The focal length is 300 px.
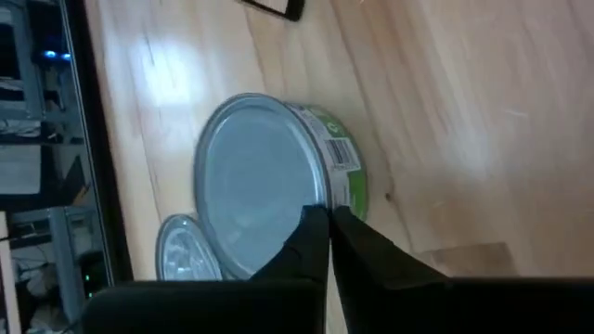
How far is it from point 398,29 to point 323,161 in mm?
64

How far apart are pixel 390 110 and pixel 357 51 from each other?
3.2 cm

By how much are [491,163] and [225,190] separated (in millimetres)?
117

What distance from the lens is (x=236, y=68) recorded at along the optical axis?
0.186 meters

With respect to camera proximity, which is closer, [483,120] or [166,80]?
[483,120]

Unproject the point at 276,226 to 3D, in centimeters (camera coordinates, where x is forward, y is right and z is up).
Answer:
(13.2, -1.0, -2.5)

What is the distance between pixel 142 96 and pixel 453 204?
0.845 ft

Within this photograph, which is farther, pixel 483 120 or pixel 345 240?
pixel 483 120

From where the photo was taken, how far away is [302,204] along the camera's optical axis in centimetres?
12.2

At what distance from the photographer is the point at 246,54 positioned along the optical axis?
17.9 centimetres

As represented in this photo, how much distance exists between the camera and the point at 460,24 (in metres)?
0.110

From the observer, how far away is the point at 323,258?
0.068 meters

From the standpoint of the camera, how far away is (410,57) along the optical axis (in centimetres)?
12.2

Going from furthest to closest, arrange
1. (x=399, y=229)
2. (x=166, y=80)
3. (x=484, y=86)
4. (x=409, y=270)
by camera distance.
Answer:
(x=166, y=80)
(x=399, y=229)
(x=484, y=86)
(x=409, y=270)

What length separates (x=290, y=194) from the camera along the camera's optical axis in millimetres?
126

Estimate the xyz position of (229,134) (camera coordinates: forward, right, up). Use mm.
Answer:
(146, -34, 18)

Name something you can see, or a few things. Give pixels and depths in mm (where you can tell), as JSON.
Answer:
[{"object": "green label", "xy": [356, 174], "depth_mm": 131}, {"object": "blue lid", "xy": [302, 199]}]

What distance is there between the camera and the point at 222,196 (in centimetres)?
15.5
